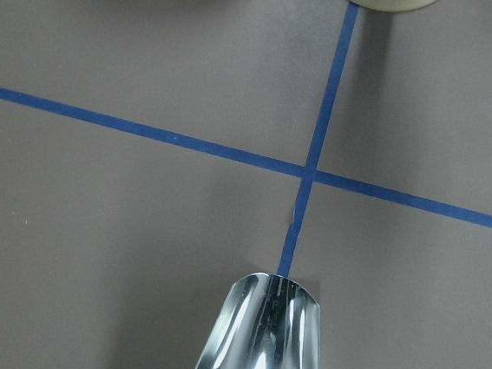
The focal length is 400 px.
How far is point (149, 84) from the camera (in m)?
0.35
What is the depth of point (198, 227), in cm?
33.6
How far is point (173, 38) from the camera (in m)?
0.35
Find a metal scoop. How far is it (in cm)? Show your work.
Pixel: (258, 365)
Endpoints: (206, 345), (318, 345)
Span in pixels = 318 - 206 = 112 px
Actual span: about 8.8 cm
Depth = focal length * actual span / span in pixels = 400 * 8.8 / 112 = 31.4 cm
